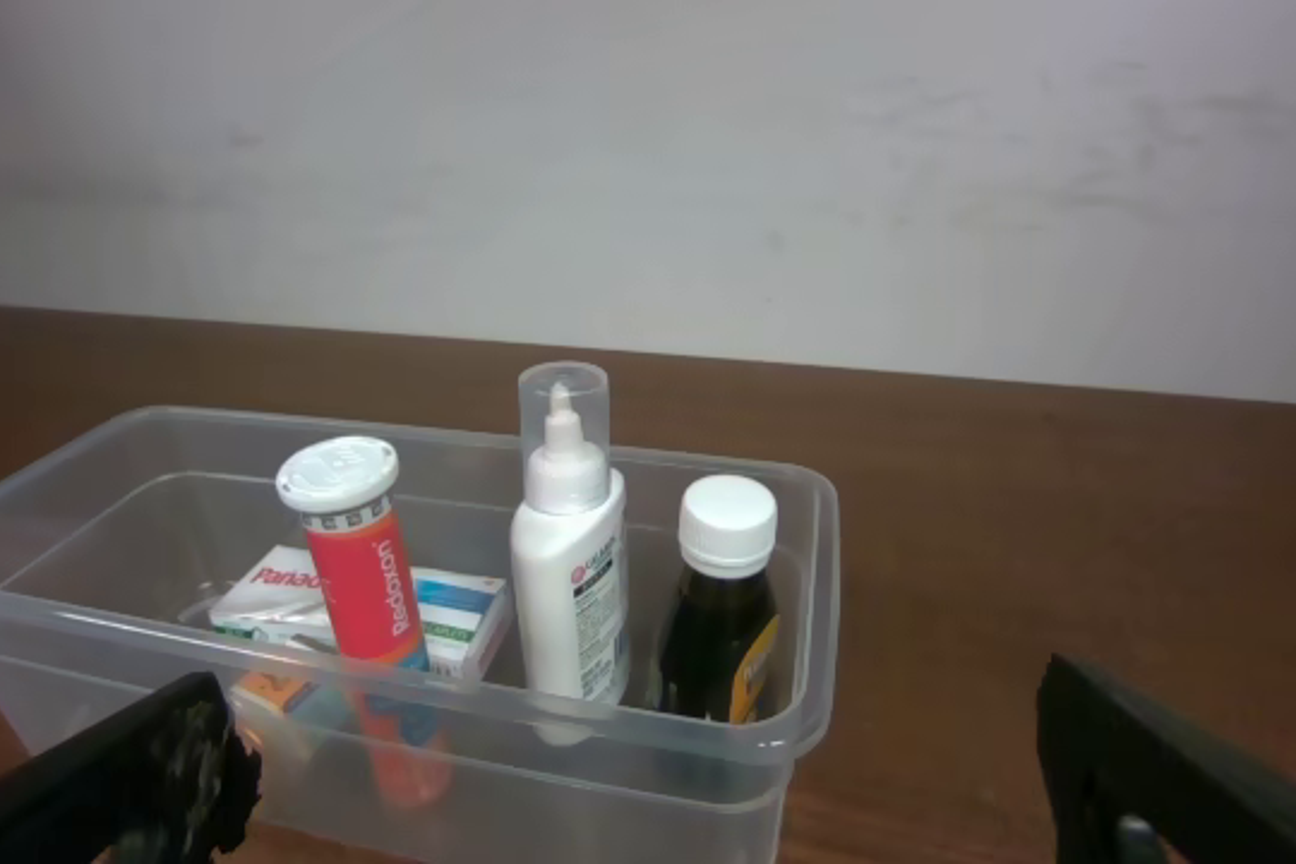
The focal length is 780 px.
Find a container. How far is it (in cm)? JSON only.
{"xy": [68, 574], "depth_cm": 33.1}
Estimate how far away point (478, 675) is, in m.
0.325
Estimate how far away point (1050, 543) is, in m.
0.405
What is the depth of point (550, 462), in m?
0.263
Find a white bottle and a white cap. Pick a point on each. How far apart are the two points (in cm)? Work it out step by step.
White bottle: at (570, 519), depth: about 26.4 cm
White cap: at (730, 502), depth: about 24.5 cm
Gap in the image plane: about 5.2 cm
Depth gap = 26.4 - 24.5 = 1.9 cm
Straight-line distance = sqrt(gap in the image plane^2 + depth gap^2) = sqrt(5.2^2 + 1.9^2) = 5.5 cm
